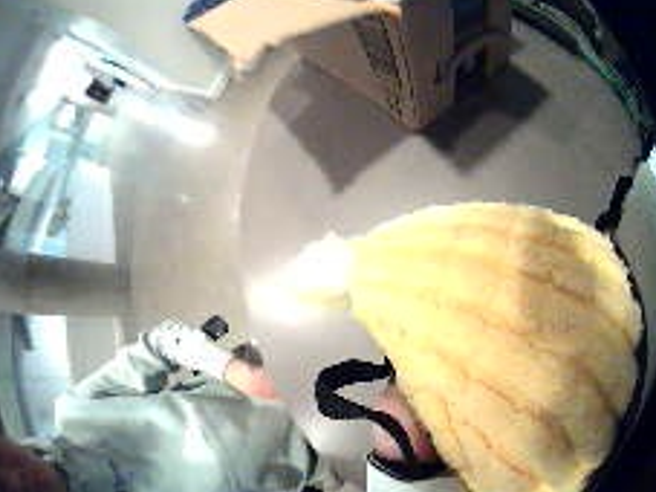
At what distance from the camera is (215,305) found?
1.42 m

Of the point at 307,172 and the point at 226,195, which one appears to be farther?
the point at 226,195

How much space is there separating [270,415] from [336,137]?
534mm

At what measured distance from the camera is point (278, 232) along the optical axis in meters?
0.31

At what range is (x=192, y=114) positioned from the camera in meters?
2.01

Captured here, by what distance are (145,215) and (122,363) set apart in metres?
2.50

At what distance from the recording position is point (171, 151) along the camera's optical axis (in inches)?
80.54

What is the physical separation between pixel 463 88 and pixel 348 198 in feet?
0.69

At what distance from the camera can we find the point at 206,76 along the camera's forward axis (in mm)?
1677

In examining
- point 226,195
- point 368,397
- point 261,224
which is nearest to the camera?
point 368,397

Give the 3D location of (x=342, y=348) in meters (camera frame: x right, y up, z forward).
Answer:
(0.019, -0.118, 0.246)

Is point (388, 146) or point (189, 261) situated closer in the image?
point (388, 146)

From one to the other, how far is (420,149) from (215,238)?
157.8 cm

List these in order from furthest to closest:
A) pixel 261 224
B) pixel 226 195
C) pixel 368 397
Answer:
pixel 226 195, pixel 261 224, pixel 368 397

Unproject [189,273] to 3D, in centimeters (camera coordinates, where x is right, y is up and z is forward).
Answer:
(-111.4, -22.5, 158.7)

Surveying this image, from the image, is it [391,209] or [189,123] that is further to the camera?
[189,123]

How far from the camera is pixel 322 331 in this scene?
10.22 inches

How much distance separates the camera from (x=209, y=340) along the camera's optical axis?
0.43 m

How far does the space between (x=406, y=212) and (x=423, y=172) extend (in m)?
0.05

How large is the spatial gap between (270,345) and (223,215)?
1.45 meters

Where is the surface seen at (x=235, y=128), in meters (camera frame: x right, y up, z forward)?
(-0.748, 1.000, 1.644)

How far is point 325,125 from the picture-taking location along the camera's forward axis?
0.30m

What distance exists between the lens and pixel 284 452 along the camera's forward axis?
34.8 centimetres
